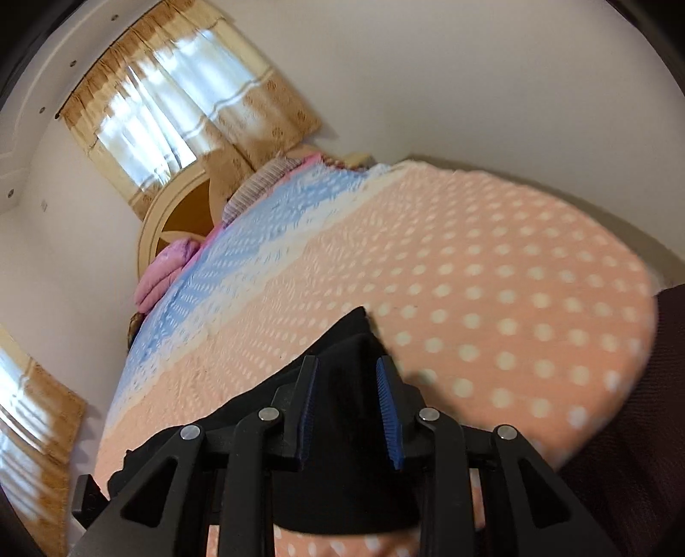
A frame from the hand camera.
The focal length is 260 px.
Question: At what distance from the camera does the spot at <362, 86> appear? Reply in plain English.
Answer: Its depth is about 1502 mm.

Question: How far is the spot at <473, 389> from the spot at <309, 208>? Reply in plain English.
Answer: I get 612 mm.

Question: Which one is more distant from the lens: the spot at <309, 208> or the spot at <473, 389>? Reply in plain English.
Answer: The spot at <309, 208>.

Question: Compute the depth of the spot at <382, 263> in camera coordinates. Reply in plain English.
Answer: The spot at <382, 263> sits about 253 mm away.

